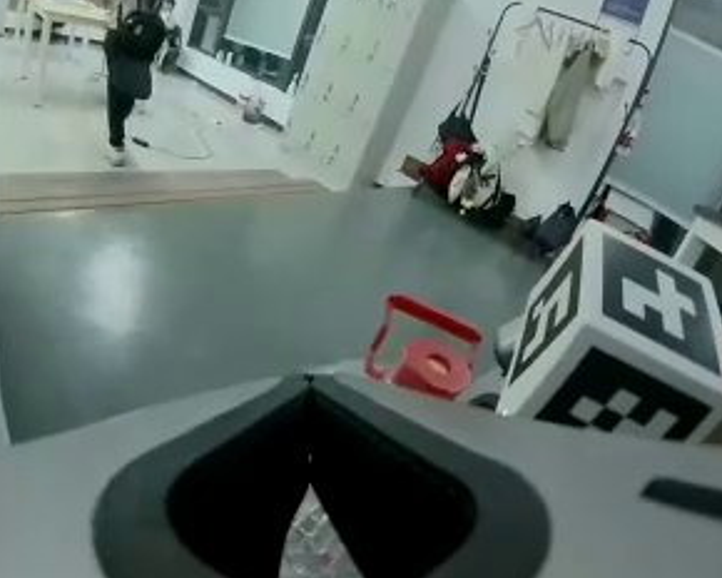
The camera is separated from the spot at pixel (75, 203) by 4.1 ft.
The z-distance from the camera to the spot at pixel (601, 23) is 6.3 ft.
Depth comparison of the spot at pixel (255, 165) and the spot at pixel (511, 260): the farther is the spot at pixel (255, 165).
